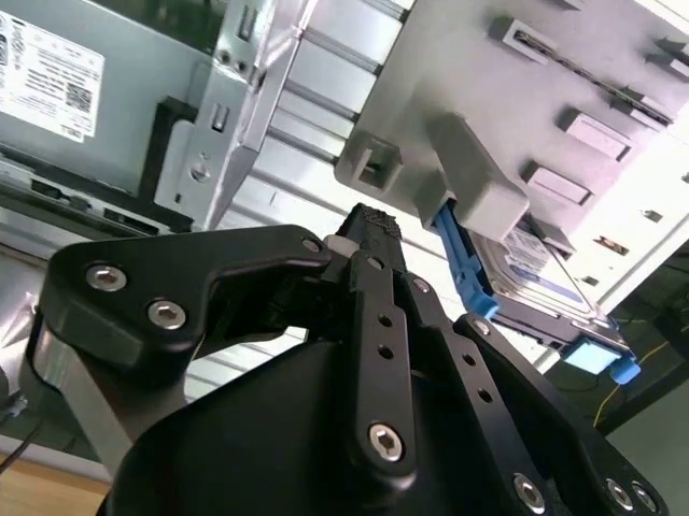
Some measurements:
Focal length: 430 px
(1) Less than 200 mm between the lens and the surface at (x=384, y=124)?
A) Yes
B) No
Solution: B
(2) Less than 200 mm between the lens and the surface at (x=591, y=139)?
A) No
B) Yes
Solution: A
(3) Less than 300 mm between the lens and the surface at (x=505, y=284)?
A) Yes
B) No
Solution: A
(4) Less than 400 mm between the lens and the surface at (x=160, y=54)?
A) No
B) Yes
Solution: B
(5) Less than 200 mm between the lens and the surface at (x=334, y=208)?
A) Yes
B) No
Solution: B
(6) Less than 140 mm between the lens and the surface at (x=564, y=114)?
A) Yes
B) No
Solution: B
